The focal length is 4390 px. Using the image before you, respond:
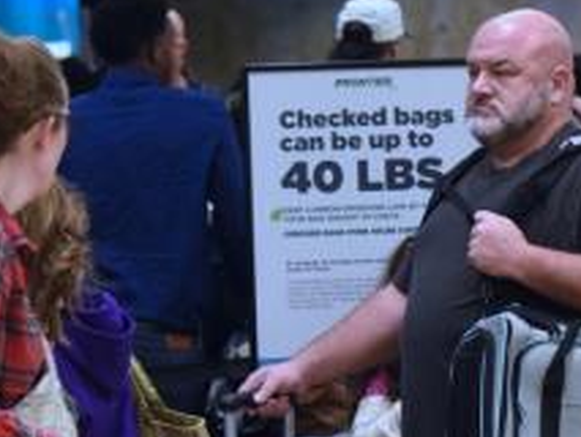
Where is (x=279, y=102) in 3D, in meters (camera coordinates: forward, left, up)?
(10.08, 0.03, 0.27)

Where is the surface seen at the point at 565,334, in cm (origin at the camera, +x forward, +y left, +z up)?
(770, -48, -20)

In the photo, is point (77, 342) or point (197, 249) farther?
point (197, 249)

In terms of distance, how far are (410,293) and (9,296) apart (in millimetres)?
1909

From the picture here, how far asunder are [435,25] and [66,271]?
959 inches

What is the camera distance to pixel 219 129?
34.2ft

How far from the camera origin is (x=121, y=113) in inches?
412

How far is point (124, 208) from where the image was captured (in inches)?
409

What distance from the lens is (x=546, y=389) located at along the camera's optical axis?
7.62m

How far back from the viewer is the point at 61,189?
723 centimetres

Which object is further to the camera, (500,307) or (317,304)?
(317,304)

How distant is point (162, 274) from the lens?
408 inches

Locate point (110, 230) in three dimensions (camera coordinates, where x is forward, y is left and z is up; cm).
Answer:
(1041, 43, -3)

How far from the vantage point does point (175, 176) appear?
10.4m

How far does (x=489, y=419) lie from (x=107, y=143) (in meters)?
2.95

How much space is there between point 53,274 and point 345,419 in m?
2.88

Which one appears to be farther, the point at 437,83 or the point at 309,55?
the point at 309,55

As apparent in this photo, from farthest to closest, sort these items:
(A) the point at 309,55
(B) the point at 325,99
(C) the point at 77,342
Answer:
(A) the point at 309,55, (B) the point at 325,99, (C) the point at 77,342

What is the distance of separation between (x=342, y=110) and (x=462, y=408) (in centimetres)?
249

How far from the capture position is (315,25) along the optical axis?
1261 inches

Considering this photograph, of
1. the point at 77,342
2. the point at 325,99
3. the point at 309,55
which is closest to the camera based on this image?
the point at 77,342

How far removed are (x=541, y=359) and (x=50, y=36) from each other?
24343 millimetres

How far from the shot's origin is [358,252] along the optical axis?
10198 millimetres
